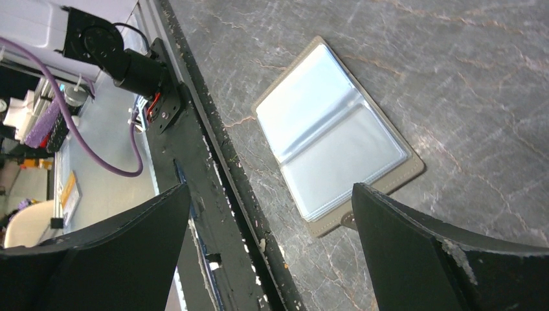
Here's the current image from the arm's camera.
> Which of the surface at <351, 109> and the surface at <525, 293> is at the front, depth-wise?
the surface at <525, 293>
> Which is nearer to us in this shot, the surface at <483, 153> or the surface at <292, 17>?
the surface at <483, 153>
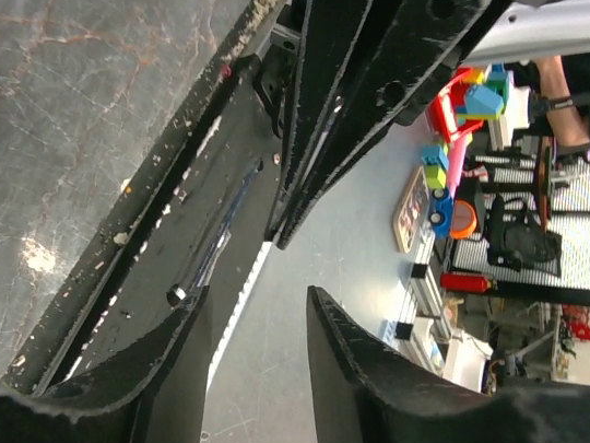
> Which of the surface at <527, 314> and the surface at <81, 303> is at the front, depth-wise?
the surface at <81, 303>
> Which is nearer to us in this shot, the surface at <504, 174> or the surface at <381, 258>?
the surface at <381, 258>
